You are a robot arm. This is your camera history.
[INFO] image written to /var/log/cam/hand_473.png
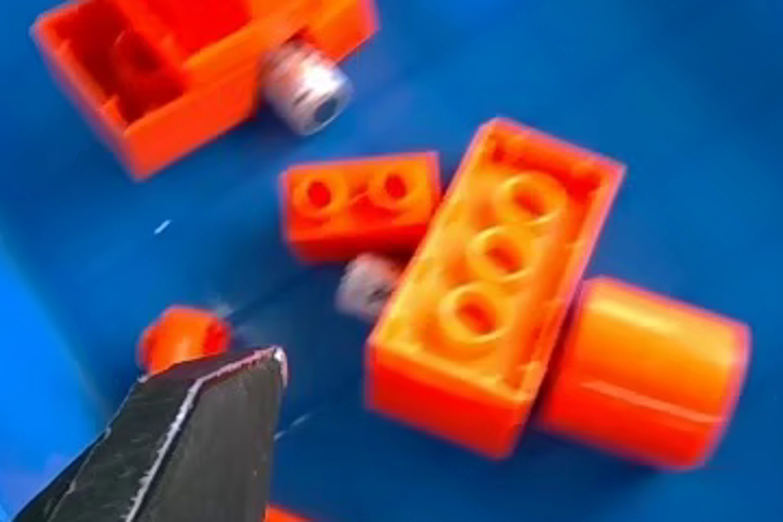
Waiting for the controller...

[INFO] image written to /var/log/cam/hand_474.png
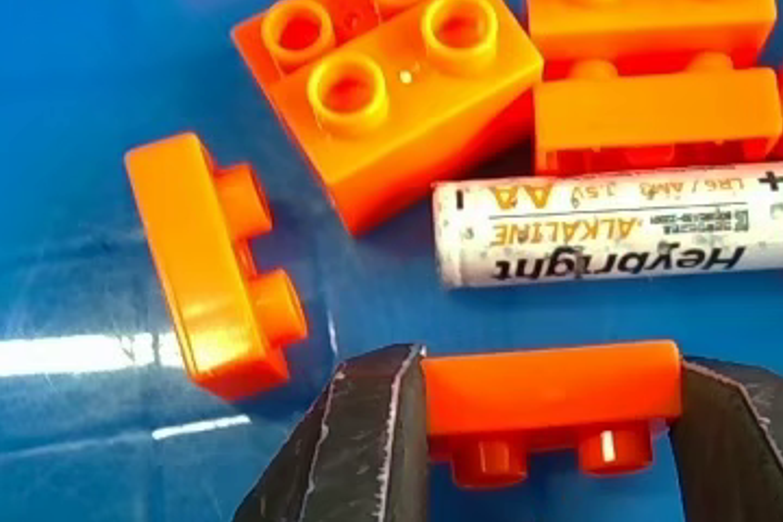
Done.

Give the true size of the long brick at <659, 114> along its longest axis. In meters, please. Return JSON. {"result_m": 0.030}
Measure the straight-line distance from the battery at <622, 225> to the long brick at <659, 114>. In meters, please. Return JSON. {"result_m": 0.015}
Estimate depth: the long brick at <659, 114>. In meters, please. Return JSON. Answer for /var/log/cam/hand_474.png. {"result_m": 0.104}
